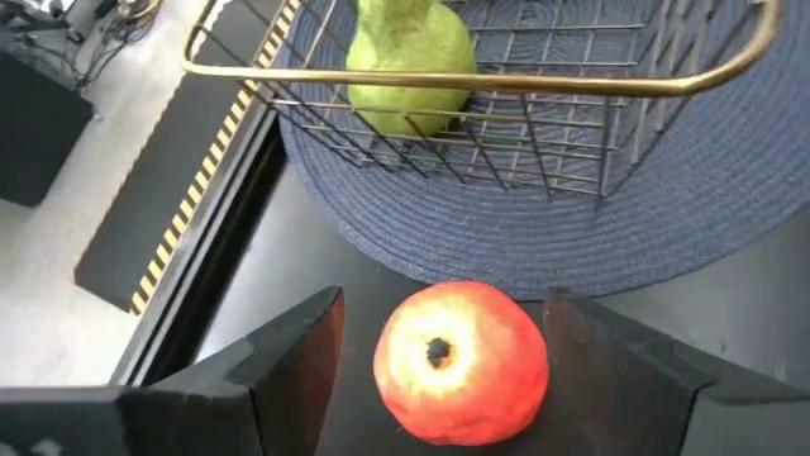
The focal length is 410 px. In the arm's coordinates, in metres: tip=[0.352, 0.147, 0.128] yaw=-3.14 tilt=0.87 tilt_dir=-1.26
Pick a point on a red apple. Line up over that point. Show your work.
Red apple: at (462, 365)
Where the gripper would land: (487, 345)
Error right in the picture ≈ -0.010 m
Error up in the picture ≈ -0.008 m
Picture right, in the arm's axes = (cos(yaw), sin(yaw)) = (cos(-3.14), sin(-3.14)) = (-1.000, -0.002)
Picture up, in the arm's axes = (-sin(yaw), cos(yaw)) = (0.002, -1.000)
Move = error right × picture right + error up × picture up = -0.010 × (-1.000, -0.002) + (-0.008) × (0.002, -1.000) = (0.010, 0.008) m
New position = tip + move = (0.352, 0.147) + (0.010, 0.008) = (0.362, 0.155) m
Length of the move = √(0.010² + 0.008²) = 0.013 m
Already lined up (within 0.02 m)? 0.013 < 0.02, so yes
